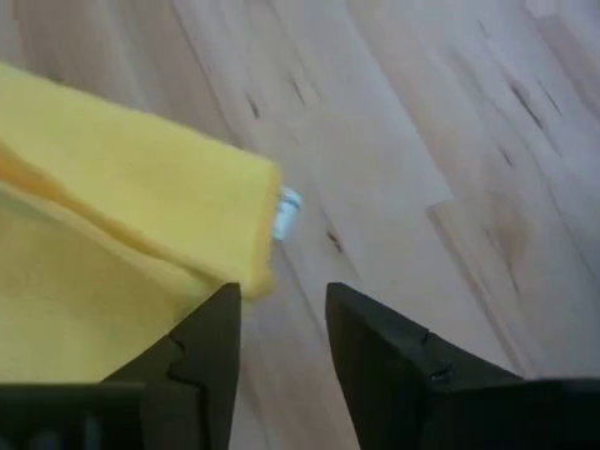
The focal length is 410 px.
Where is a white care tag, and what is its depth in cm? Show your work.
Pixel: (289, 206)
Edge pixels: (280, 240), (293, 190)
Span in pixels = √((293 − 280)² + (240 − 190)²) = 52 px
Physical span ≈ 2.4 cm
Distance from the camera = focal length × physical span / span in pixels = 410 × 2.4 / 52 = 18.9 cm
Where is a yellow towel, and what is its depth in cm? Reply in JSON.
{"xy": [53, 219], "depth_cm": 14.9}
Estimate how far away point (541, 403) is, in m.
0.04
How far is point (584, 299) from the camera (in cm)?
19.8
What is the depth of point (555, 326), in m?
0.19
